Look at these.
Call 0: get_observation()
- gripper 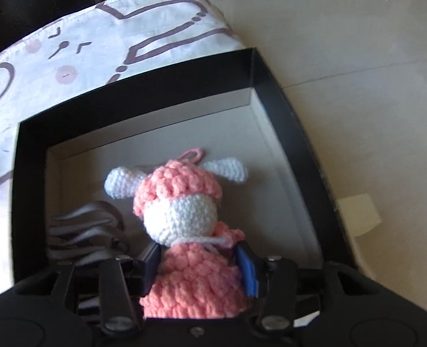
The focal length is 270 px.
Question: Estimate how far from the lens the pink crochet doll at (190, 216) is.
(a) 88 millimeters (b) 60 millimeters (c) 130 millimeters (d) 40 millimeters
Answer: c

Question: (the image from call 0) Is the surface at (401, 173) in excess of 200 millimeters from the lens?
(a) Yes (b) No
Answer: a

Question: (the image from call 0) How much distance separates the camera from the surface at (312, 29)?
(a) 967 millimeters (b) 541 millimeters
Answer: b

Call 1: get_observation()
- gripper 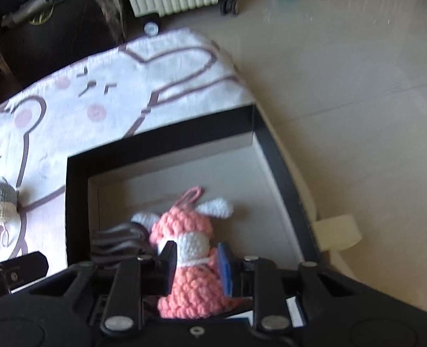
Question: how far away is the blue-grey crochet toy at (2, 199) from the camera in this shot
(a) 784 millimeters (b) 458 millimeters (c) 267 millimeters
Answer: c

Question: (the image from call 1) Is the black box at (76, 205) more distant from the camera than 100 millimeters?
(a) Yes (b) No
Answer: a

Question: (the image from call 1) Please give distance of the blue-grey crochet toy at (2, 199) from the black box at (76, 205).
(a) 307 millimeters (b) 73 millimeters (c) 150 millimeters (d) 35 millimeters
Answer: c

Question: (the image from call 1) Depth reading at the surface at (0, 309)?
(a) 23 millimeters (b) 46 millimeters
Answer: b

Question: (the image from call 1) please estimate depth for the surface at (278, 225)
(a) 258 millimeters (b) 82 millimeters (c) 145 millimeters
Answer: a

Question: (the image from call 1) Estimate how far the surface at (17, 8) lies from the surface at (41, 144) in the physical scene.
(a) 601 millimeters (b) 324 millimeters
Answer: a

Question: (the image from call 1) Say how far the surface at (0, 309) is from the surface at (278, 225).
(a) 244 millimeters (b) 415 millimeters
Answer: a

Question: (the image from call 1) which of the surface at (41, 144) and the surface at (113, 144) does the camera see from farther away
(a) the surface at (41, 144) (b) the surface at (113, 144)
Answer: a

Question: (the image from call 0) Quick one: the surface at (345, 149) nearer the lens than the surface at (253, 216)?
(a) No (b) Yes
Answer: a

